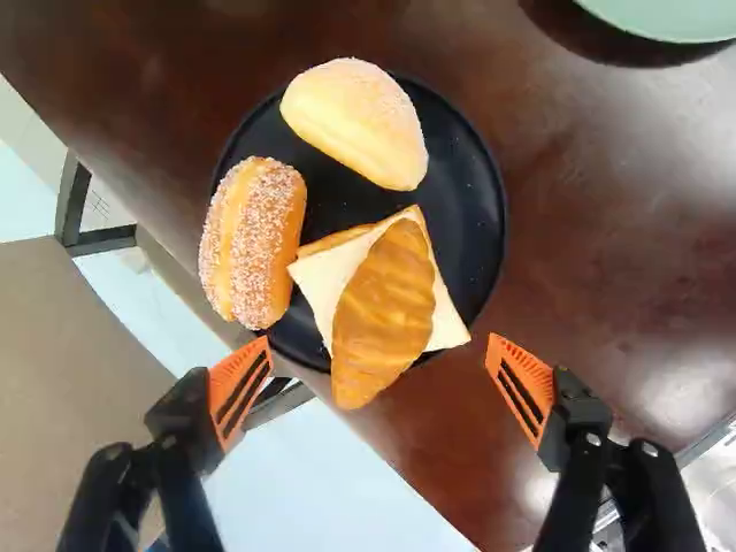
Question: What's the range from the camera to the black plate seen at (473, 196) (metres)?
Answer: It's about 0.221 m away.

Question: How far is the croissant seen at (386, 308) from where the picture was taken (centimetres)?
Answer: About 16.9 cm.

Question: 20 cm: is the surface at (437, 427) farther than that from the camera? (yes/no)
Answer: Yes.

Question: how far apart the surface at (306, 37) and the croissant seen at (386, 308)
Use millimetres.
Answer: Close to 234 mm.

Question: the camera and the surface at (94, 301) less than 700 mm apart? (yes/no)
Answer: Yes.

